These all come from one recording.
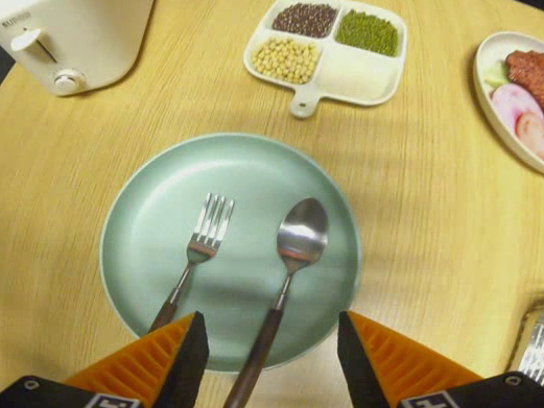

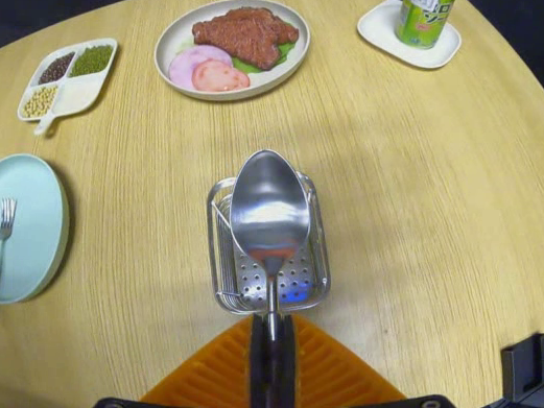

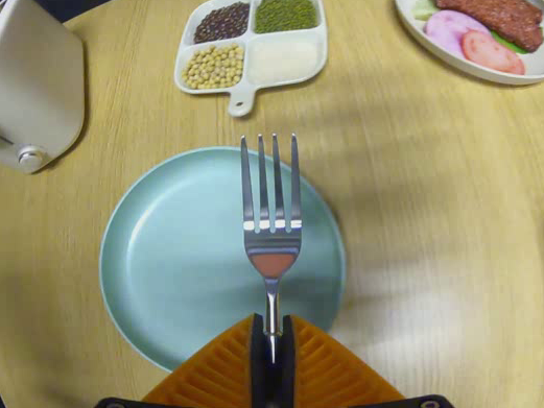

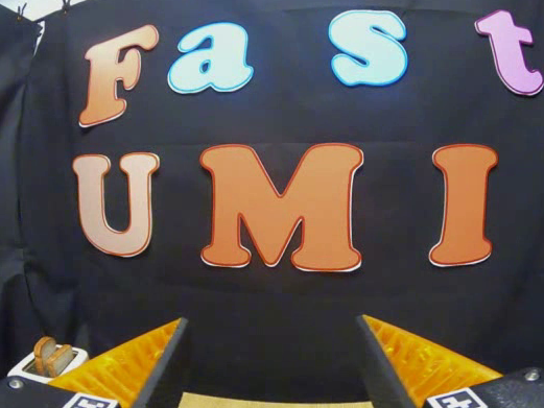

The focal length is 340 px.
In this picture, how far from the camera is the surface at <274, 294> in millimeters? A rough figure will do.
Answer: about 764 mm
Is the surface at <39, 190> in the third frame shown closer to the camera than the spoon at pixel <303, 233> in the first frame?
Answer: no
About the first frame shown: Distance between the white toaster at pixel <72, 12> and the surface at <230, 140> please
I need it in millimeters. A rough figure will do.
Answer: about 205 mm
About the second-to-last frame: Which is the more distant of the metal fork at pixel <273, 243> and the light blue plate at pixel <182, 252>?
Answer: the light blue plate
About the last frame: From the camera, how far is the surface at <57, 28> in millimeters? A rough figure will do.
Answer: about 901 mm
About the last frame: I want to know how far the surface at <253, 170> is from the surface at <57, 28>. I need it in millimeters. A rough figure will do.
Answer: about 981 mm
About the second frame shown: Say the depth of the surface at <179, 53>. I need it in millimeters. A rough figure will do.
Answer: about 414 mm
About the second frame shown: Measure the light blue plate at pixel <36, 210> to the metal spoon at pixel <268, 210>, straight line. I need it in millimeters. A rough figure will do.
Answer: about 346 mm
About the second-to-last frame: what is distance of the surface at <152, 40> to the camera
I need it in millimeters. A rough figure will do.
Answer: about 390 mm
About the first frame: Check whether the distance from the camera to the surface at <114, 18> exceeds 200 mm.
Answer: yes
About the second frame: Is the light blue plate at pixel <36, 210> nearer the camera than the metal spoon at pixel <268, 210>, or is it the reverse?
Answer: the metal spoon
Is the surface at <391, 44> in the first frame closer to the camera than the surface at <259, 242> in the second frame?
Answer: no
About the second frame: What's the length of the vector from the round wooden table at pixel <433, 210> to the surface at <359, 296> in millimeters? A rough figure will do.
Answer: about 124 mm
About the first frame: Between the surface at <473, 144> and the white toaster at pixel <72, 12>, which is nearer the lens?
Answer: the white toaster at pixel <72, 12>
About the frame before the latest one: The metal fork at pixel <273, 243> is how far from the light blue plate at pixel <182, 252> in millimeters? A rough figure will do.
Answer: about 157 mm
